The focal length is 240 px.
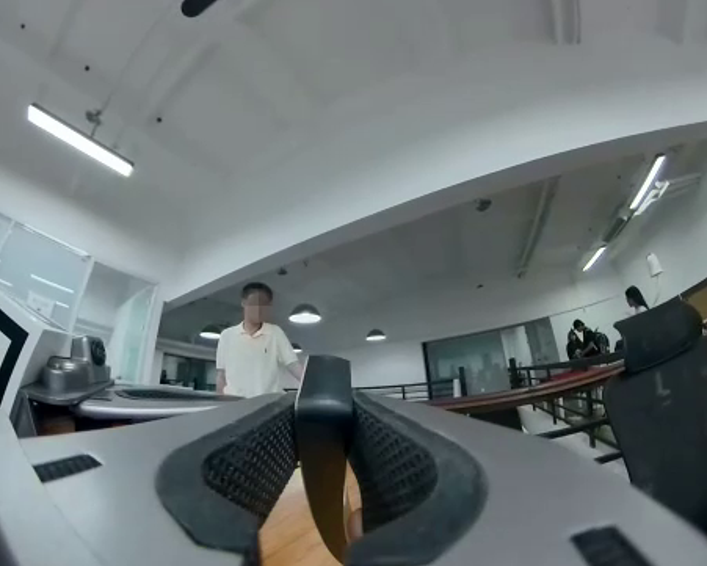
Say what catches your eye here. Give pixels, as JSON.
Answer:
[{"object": "remote control", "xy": [323, 468]}]

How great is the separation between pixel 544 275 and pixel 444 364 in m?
3.857

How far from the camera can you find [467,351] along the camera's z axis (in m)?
6.776

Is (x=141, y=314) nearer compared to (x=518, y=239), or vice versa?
(x=141, y=314)

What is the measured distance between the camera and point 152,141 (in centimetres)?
241.4

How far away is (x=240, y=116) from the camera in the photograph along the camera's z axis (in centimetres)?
248.8

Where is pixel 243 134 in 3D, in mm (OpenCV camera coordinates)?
(-1477, -2075, 2723)

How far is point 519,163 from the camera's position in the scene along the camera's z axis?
1395 mm

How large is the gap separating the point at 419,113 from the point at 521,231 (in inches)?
154.71

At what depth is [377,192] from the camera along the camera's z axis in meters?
1.891

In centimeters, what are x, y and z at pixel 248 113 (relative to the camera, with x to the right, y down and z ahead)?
(-131.3, -221.0, 247.7)

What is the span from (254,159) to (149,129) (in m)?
1.643

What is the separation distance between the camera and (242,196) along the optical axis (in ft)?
9.764

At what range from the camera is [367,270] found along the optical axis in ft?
18.820

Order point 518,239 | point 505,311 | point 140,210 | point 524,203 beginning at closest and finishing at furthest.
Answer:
point 140,210
point 524,203
point 518,239
point 505,311

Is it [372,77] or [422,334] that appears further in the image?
[422,334]

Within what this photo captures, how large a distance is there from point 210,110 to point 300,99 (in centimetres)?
119.4

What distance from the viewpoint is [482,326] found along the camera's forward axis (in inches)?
248.94
